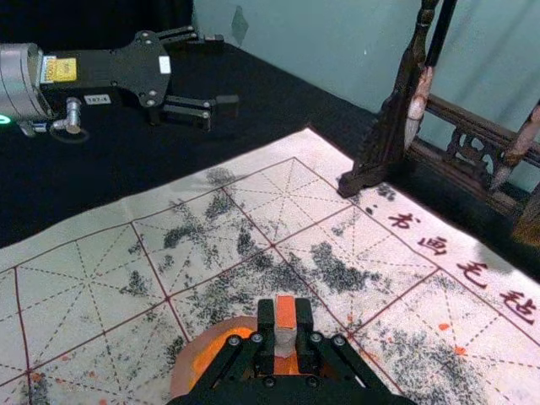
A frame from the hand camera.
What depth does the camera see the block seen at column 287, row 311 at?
~154 mm
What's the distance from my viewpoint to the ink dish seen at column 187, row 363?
~208 mm
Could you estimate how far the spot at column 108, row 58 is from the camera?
~262 mm
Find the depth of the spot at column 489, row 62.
~328 mm
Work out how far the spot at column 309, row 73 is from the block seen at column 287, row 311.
~477 mm
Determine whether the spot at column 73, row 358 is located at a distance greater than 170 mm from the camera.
yes
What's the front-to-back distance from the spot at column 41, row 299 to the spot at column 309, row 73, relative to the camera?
~289 mm
